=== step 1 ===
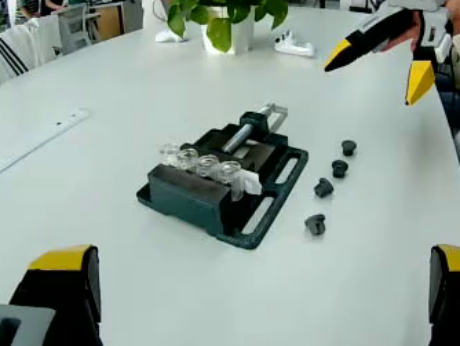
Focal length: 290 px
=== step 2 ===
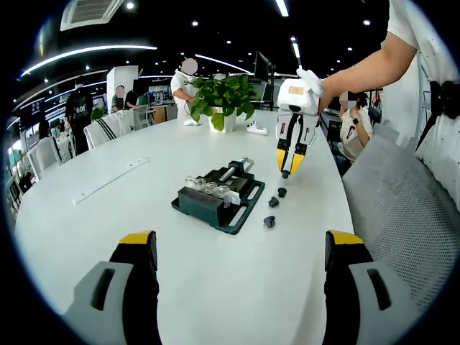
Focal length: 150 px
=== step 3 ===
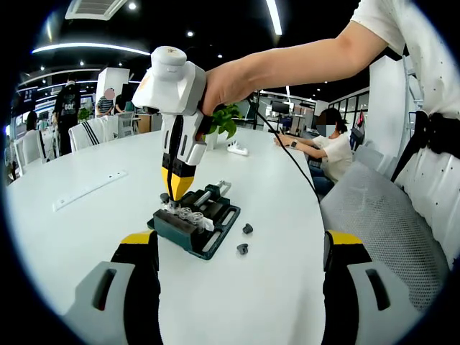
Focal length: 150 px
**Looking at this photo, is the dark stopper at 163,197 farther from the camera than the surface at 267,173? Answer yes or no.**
no

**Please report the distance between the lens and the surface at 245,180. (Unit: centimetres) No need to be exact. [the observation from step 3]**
Roughly 48 centimetres.

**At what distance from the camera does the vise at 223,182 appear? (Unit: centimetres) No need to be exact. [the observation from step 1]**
Roughly 25 centimetres from the viewpoint.

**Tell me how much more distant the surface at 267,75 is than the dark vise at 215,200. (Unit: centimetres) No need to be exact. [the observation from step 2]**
153 centimetres more distance.

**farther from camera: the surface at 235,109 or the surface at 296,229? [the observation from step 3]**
That would be the surface at 235,109.

